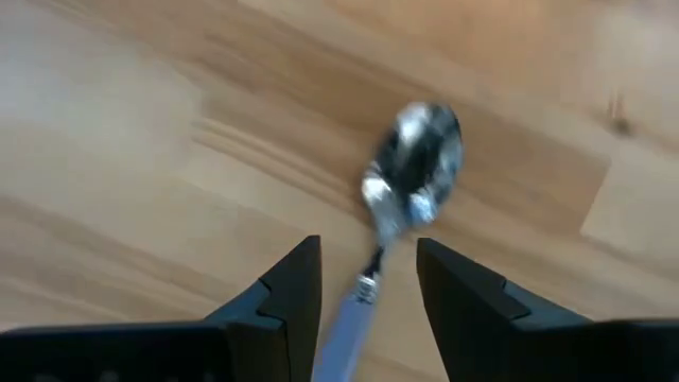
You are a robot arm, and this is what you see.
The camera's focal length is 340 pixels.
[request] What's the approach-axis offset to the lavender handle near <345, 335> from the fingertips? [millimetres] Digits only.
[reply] 21
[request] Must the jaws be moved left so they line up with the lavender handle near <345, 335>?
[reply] Yes
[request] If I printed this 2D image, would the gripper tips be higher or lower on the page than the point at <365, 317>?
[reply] Higher
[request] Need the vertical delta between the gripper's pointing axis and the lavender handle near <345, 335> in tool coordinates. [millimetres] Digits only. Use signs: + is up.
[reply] -54
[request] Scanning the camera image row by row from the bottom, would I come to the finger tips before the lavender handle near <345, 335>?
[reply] No
